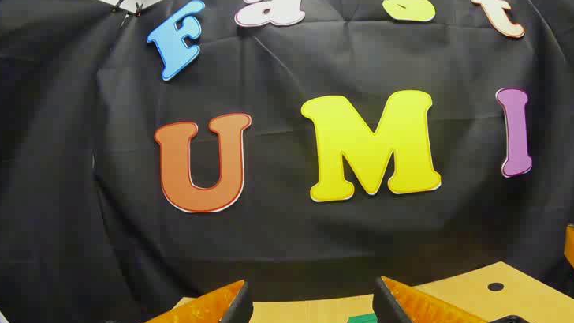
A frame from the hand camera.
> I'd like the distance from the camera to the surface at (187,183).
Around 0.658 meters.
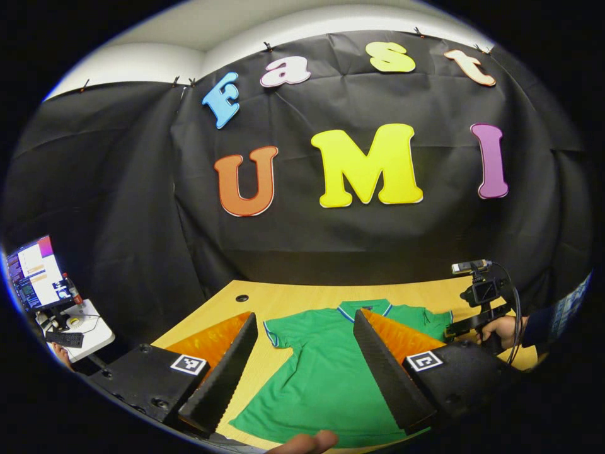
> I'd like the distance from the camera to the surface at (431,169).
Around 0.519 meters.
